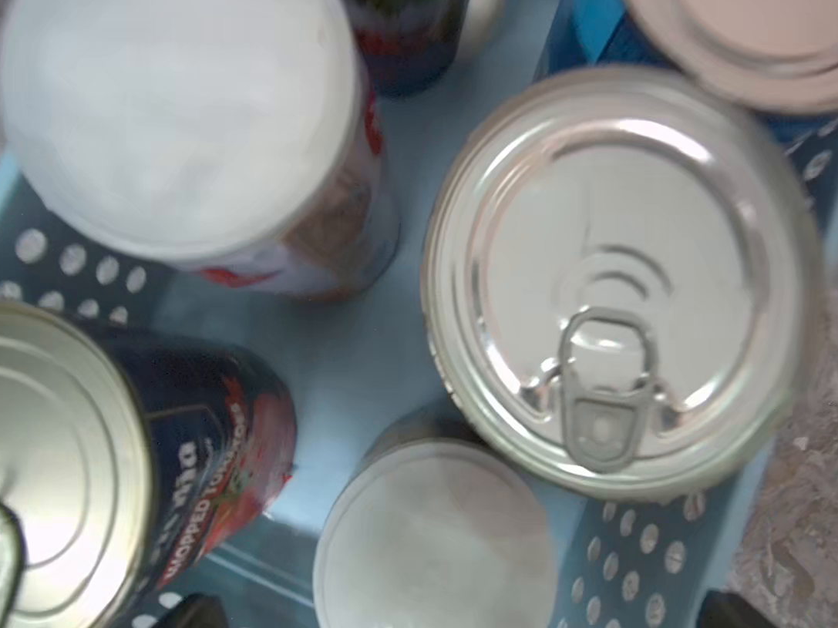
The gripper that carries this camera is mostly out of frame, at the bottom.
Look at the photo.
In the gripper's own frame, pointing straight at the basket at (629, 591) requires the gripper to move down.
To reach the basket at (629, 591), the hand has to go right.
